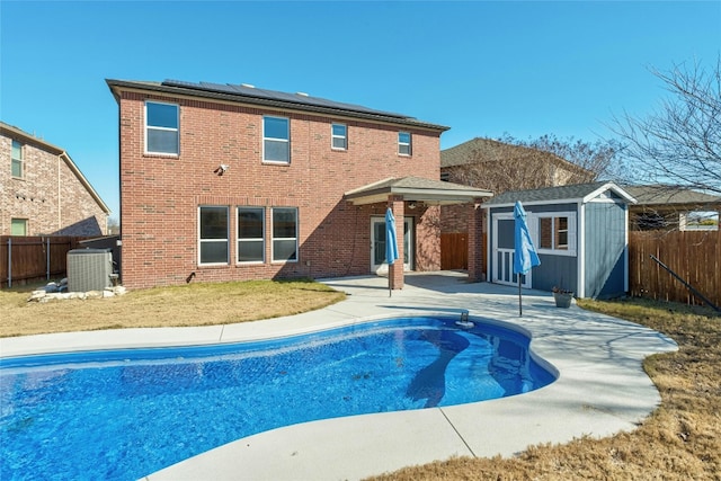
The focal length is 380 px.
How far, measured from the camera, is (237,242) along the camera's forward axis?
46.4 feet

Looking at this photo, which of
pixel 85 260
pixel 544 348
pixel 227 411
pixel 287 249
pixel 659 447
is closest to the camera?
pixel 659 447

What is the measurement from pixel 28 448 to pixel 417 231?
1555 centimetres

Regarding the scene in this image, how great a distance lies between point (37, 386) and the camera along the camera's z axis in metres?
5.81

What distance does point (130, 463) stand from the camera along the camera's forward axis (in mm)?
4016

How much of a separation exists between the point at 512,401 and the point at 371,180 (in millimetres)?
13261

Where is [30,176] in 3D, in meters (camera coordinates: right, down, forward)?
(-17.17, -3.35, 19.66)

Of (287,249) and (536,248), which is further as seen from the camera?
(287,249)

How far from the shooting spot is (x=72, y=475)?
3.83 meters

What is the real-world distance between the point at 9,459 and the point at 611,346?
854cm

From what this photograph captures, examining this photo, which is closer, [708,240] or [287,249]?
[708,240]

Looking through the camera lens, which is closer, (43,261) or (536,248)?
(536,248)

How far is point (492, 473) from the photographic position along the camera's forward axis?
9.91 ft

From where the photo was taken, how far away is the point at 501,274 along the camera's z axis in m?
14.0

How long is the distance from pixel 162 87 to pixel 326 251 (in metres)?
8.28

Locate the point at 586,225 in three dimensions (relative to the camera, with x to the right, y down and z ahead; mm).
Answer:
(6665, -432, 11133)

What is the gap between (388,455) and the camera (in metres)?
3.36

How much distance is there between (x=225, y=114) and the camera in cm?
1401

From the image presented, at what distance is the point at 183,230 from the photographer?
13.3 metres

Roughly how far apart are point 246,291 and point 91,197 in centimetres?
2123

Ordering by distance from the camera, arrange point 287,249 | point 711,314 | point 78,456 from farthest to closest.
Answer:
point 287,249
point 711,314
point 78,456

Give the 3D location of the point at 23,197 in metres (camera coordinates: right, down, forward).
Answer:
(-17.03, -2.16, 19.05)

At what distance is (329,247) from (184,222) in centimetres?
559
